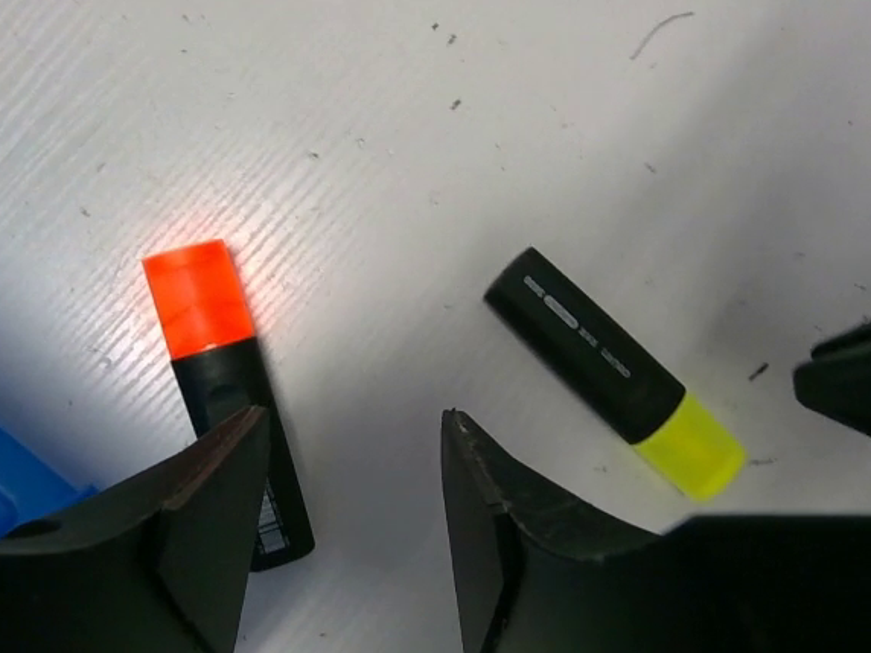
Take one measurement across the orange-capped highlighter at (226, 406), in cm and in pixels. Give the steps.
Physical span ≈ 2.6 cm
Edge pixels: (191, 418), (271, 393)
Apparent span = √((271 − 191)² + (418 − 393)²) = 84 px
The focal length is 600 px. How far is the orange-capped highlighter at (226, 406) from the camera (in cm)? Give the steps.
Distance = focal length × physical span ÷ apparent span = 600 × 2.6 ÷ 84 = 18.6 cm
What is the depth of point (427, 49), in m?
0.201
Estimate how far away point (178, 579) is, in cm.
8.7
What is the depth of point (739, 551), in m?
0.033
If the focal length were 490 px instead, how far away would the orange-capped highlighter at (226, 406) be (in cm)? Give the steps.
Distance = focal length × physical span ÷ apparent span = 490 × 2.6 ÷ 84 = 15.2 cm
